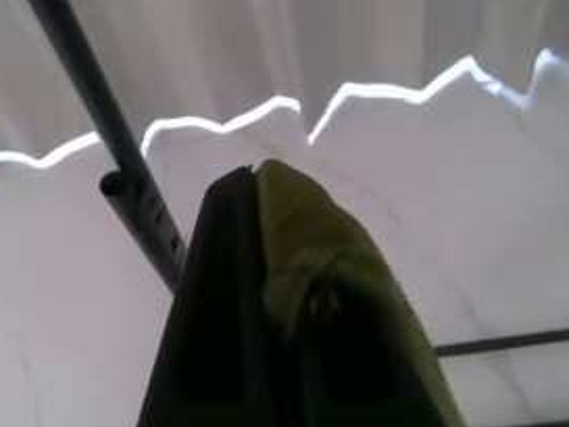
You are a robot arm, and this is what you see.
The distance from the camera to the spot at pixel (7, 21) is 1.130 m.
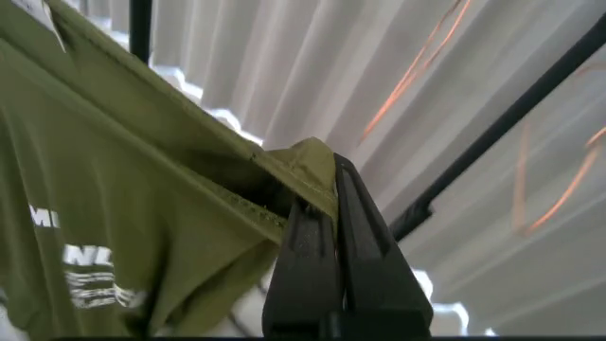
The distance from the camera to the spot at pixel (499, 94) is 0.929 m.
